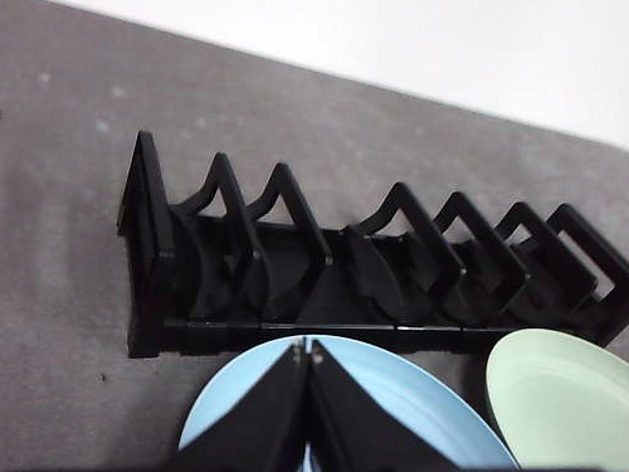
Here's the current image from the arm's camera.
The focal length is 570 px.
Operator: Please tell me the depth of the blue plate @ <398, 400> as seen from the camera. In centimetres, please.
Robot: Approx. 36.2 centimetres.
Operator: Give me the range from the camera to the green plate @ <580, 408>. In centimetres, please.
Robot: Approx. 43.7 centimetres.
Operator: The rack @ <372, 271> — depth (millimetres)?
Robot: Approx. 438 millimetres.
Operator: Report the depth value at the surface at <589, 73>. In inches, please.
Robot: Approx. 38.6 inches.
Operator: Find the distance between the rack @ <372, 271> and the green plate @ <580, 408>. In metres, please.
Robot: Approx. 0.188 metres.
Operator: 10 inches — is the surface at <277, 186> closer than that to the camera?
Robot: No.
